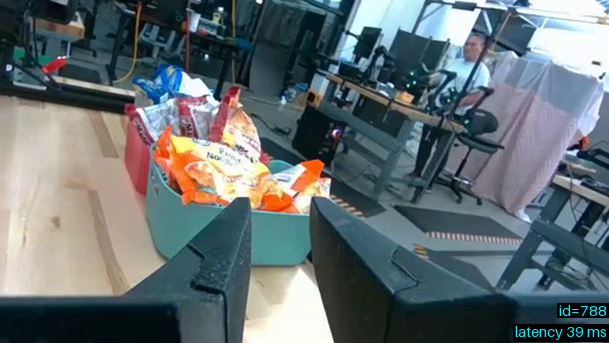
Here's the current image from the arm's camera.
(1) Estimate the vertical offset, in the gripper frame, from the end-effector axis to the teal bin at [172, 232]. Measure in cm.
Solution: Down 14.0 cm.
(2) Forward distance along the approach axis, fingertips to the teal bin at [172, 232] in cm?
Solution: 22.0 cm.
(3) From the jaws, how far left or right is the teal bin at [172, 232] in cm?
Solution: Left 8.6 cm.
